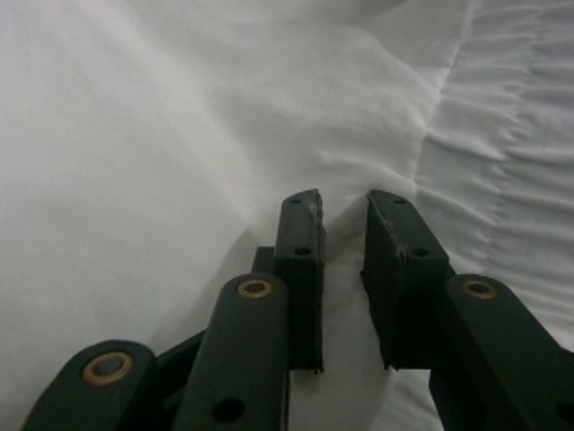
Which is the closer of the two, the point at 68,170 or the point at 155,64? The point at 68,170.
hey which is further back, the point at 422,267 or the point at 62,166 The point at 62,166.
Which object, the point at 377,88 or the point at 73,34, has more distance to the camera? The point at 377,88.
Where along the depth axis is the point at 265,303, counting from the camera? 69 mm.
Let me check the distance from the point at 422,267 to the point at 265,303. 32 mm.
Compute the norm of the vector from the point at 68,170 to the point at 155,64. 56 mm.
